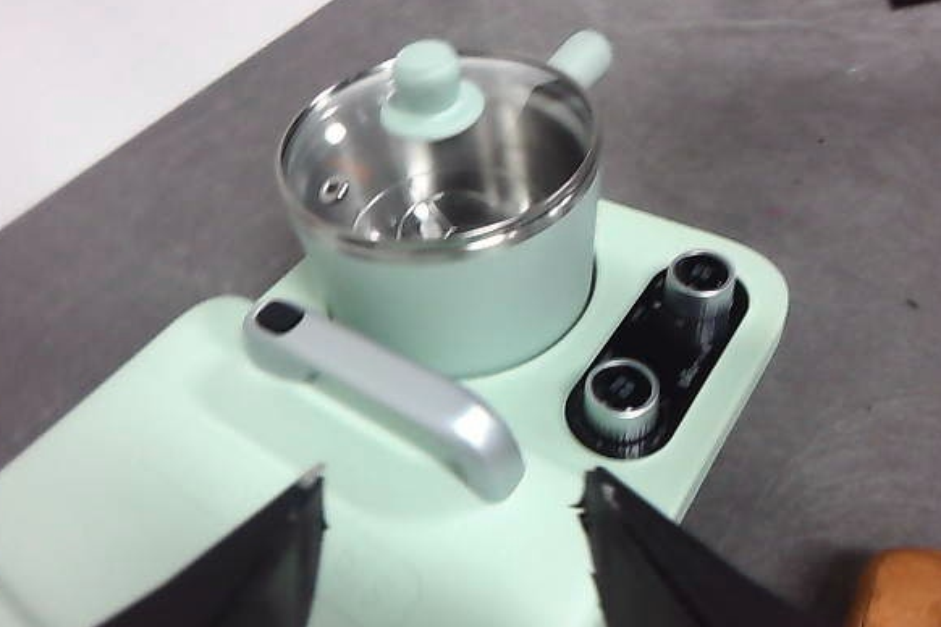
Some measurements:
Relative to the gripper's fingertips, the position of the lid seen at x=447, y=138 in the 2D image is higher.
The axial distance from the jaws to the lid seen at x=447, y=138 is 25.4 centimetres.
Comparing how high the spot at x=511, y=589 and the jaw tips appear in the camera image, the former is lower.
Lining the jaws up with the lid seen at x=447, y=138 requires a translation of 0.4 centimetres to the left and 2.9 centimetres up.
